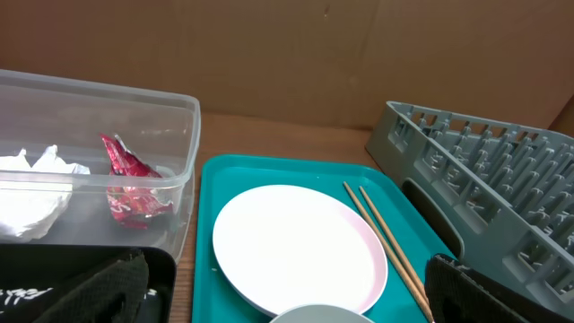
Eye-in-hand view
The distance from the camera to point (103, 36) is 19.2 in.
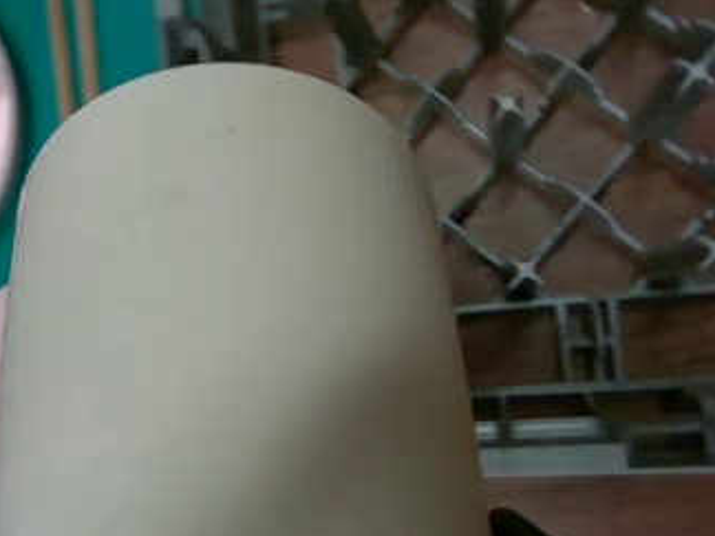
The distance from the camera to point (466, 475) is 3.4 in.
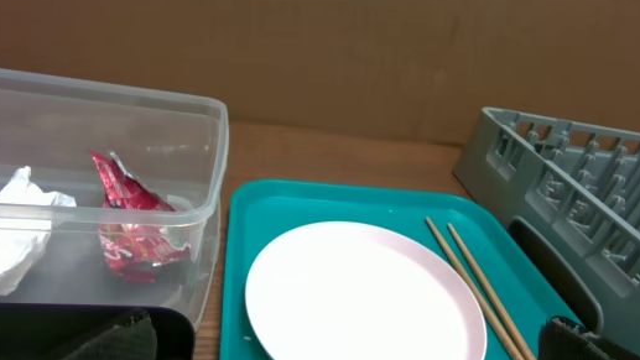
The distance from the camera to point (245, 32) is 21.5 in.
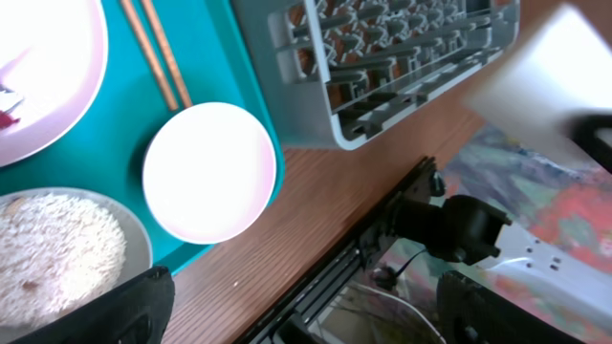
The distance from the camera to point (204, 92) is 11.5 in.
